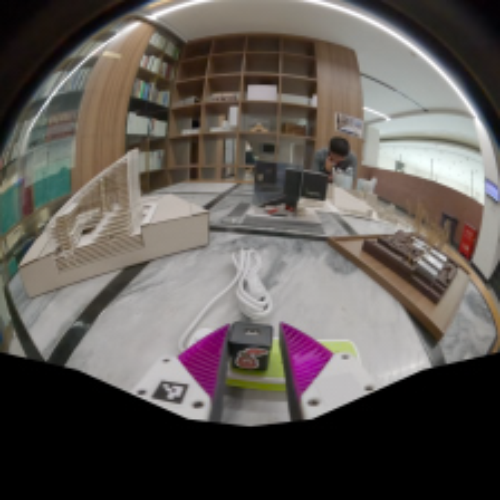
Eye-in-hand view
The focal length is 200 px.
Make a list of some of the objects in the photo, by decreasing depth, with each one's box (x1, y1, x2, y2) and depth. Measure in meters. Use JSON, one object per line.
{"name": "white box", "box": [228, 107, 239, 127], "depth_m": 2.323}
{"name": "white box", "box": [248, 85, 277, 100], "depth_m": 2.171}
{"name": "white box", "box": [150, 121, 167, 136], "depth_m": 2.139}
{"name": "white box", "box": [127, 114, 150, 134], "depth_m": 1.650}
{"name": "white cable", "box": [179, 248, 272, 353], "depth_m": 0.264}

